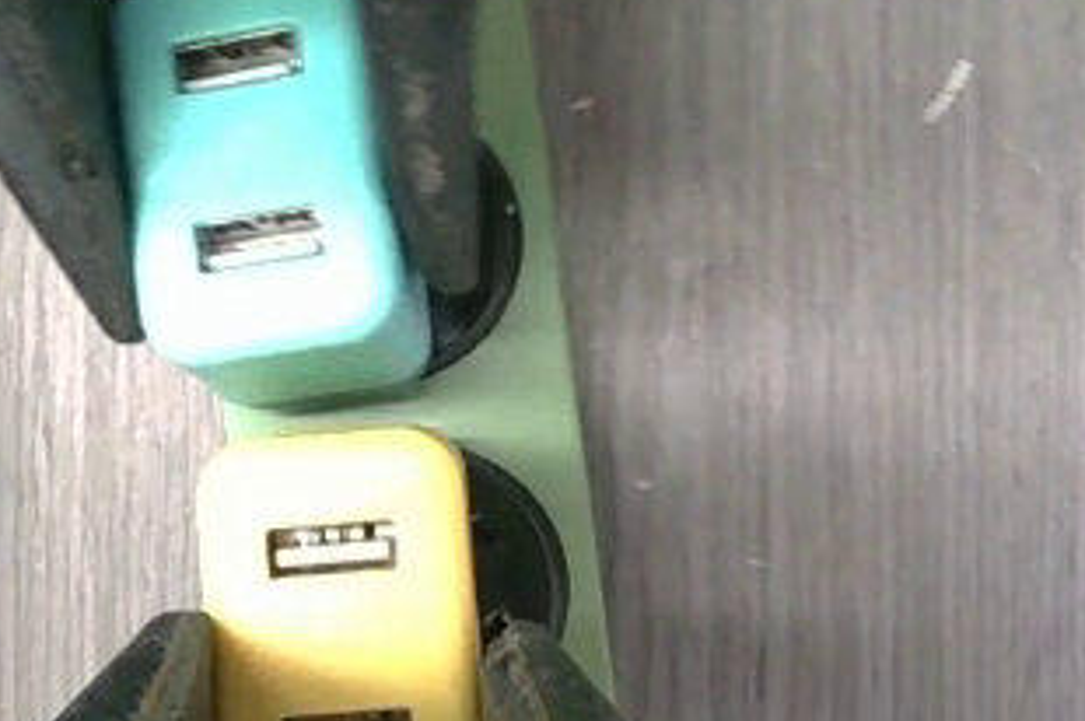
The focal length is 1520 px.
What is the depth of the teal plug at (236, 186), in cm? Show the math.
Real size ≈ 2.3 cm
Edges: (136, 203), (374, 163)
Size in the image = √((374 − 136)² + (203 − 163)²) = 241 px
Depth = focal length × real size / size in the image = 1520 × 2.3 / 241 = 14.5 cm
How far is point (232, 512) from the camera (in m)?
0.143
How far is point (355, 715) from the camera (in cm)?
14.3
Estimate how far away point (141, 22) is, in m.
0.147
